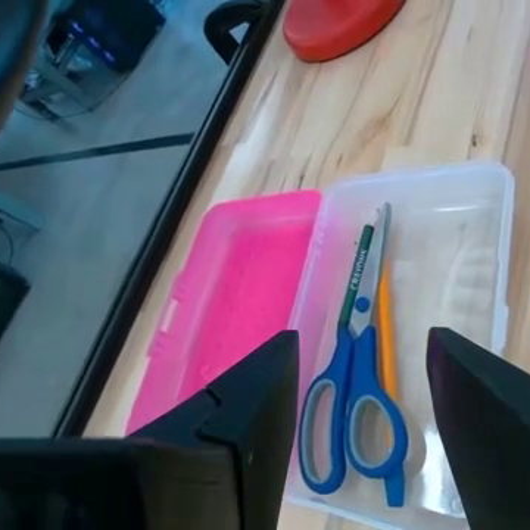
fingertips to the orange pencil at column 386, row 331 - 19.8cm
